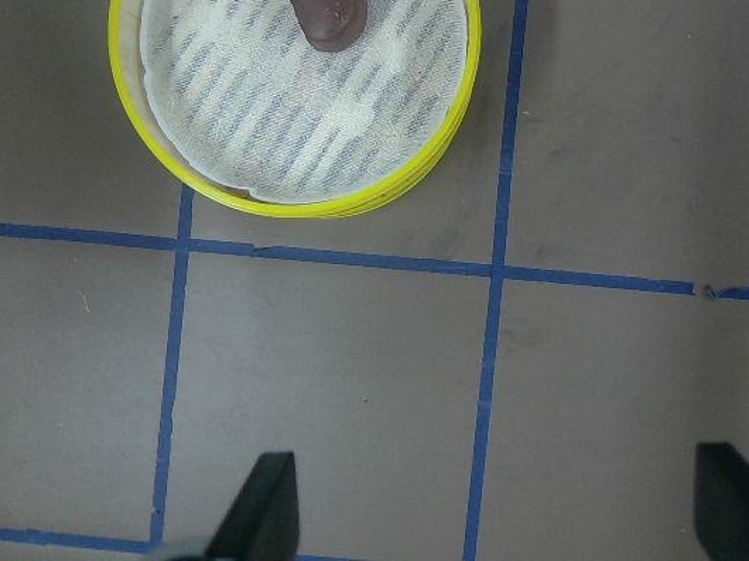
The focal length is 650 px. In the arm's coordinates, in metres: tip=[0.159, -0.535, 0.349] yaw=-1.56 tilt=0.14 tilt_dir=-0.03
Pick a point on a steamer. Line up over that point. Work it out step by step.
Steamer: pixel (272, 123)
Spot straight below the gripper: (458, 319)
Gap right in the image ≈ -0.120 m
Gap up in the image ≈ 0.136 m
Image right, in the arm's axes = (cos(yaw), sin(yaw)) = (cos(-1.56), sin(-1.56)) = (0.011, -1.000)
Image up, in the arm's axes = (-sin(yaw), cos(yaw)) = (1.000, 0.011)
Move = gap right × image right + gap up × image up = -0.120 × (0.011, -1.000) + 0.136 × (1.000, 0.011) = (0.135, 0.121) m
New position = tip + move = (0.159, -0.535) + (0.135, 0.121) = (0.294, -0.414) m
Distance to move = √(0.135² + 0.121²) = 0.181 m
Lined up before the move (within 0.02 m)? 0.181 ≥ 0.02, so no
